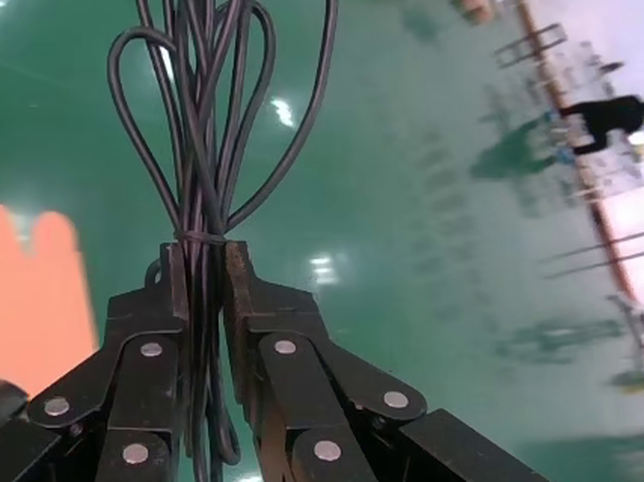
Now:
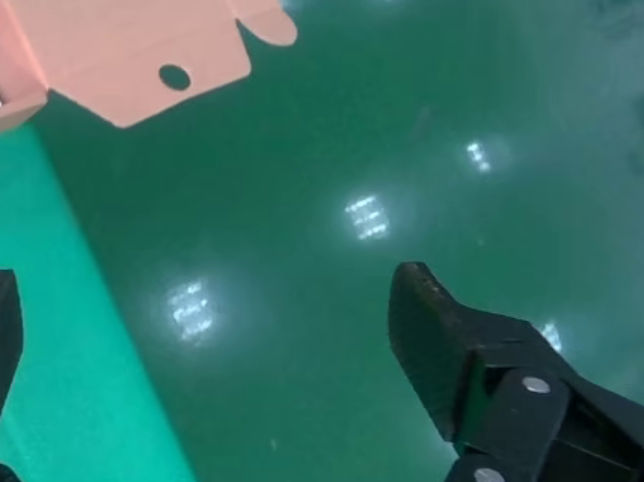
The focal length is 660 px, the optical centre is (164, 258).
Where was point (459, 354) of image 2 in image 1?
on the gripper
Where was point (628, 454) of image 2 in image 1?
on the gripper
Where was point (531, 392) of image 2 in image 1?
on the gripper
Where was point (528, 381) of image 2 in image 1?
on the gripper
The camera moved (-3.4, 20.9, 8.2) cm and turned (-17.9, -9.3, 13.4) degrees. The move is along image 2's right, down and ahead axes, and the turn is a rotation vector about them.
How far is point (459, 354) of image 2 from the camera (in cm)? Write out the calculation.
Same point in image 1: it moves with the camera, so can't triangulate
Estimated depth ≈ 11.9 cm
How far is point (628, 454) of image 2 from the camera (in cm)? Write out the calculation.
Same point in image 1: it moves with the camera, so can't triangulate
Estimated depth ≈ 9.5 cm
